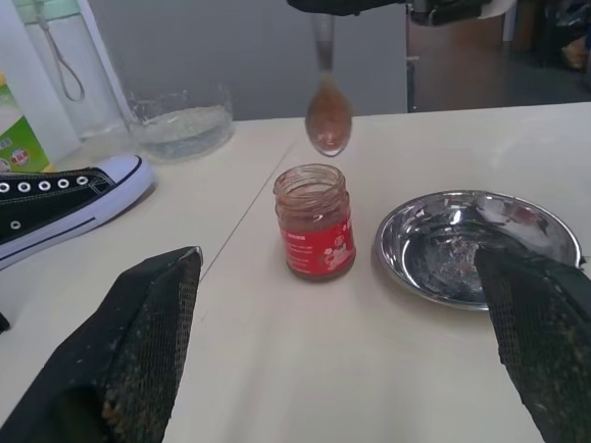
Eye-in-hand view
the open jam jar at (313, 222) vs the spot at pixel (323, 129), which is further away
open jam jar at (313, 222)
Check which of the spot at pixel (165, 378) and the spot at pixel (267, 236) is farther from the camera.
spot at pixel (267, 236)
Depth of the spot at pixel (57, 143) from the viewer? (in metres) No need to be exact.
0.63
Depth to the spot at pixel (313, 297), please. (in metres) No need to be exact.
0.30
